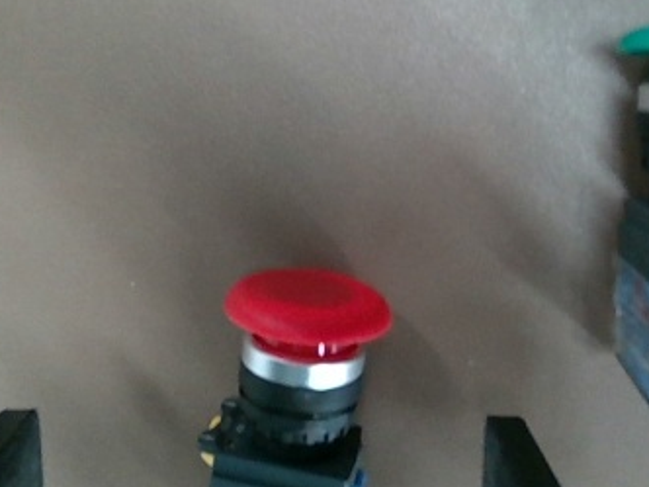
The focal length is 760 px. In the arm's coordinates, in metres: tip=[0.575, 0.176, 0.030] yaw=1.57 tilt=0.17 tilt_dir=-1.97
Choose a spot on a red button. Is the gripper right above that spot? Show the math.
Red button: pixel (307, 311)
Going straight down, the gripper lands at: (276, 422)
Offset right in the picture: about 0.008 m
Offset up in the picture: about 0.025 m
Picture right, in the arm's axes = (cos(yaw), sin(yaw)) = (cos(1.57), sin(1.57)) = (0.001, 1.000)
Picture up, in the arm's axes = (-sin(yaw), cos(yaw)) = (-1.000, 0.001)
Move = offset right * picture right + offset up * picture up = 0.008 * (0.001, 1.000) + 0.025 * (-1.000, 0.001) = (-0.025, 0.008) m
New position = tip + move = (0.575, 0.176) + (-0.025, 0.008) = (0.550, 0.184) m
Length of the move = sqrt((-0.025)^2 + 0.008^2) = 0.026 m
Lined up (within 0.02 m)? 0.026 >= 0.02, so no
